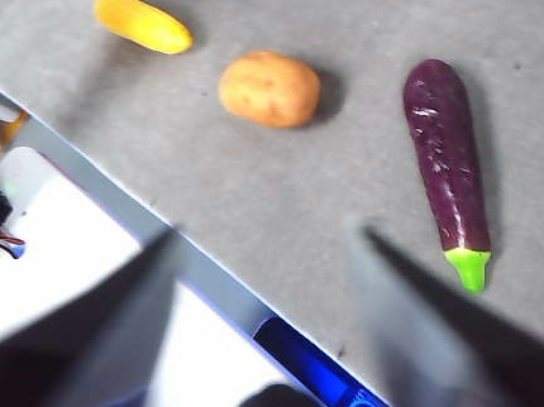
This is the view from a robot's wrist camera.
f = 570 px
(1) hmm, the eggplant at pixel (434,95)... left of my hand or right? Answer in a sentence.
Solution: The side of the gripper that the eggplant is on is the right.
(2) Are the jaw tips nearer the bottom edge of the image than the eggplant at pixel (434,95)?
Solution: Yes.
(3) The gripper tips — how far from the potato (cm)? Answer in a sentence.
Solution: The distance from the fingertips to the potato is 32.8 cm.
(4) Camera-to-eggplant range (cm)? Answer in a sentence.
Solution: The range from the camera to the eggplant is 41.1 cm.
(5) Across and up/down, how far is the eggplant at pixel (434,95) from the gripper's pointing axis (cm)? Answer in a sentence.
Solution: The alignment correction needed for the eggplant at pixel (434,95) in the gripper's own frame is 11.8 cm right and 5.6 cm down.
